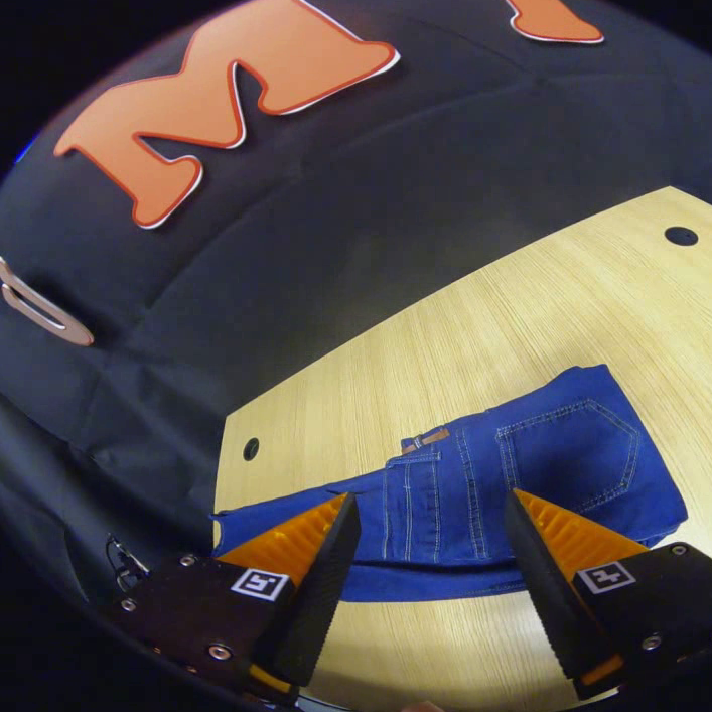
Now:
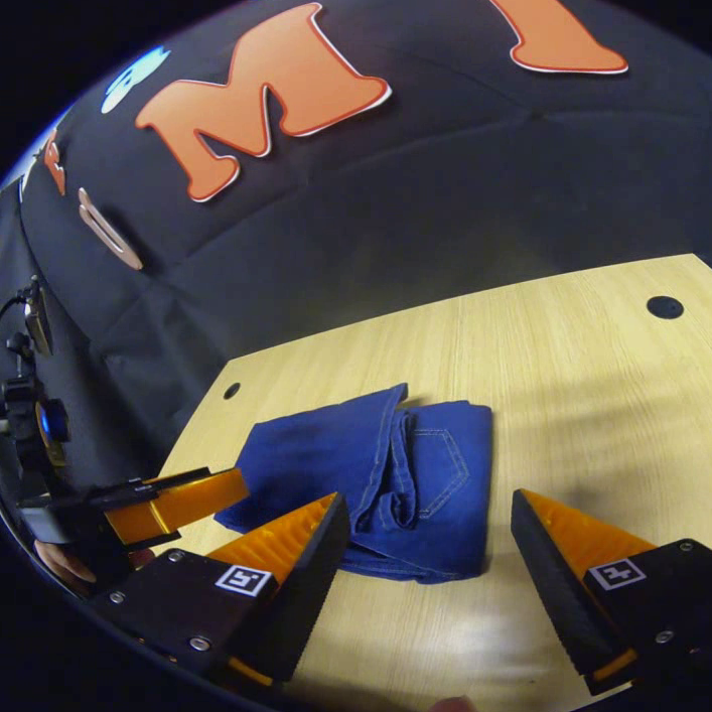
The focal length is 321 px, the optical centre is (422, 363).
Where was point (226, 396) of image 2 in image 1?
[246, 456]
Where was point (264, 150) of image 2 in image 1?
[237, 139]
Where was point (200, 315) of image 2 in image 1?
[181, 374]
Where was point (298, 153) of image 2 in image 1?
[284, 137]
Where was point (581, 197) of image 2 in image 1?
[580, 150]
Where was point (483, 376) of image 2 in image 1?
[565, 340]
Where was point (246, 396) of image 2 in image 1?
[272, 448]
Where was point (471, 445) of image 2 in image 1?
[620, 406]
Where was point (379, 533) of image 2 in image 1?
hidden
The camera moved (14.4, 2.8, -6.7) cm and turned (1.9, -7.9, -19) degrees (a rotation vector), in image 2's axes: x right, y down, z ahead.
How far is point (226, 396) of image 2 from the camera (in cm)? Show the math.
Same point in image 1: (246, 456)
Lens distortion: too large to triangulate
Depth by eye ≈ 65.9 cm
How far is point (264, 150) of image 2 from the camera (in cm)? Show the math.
Same point in image 1: (237, 139)
Lens distortion: too large to triangulate
Depth by eye ≈ 30.3 cm
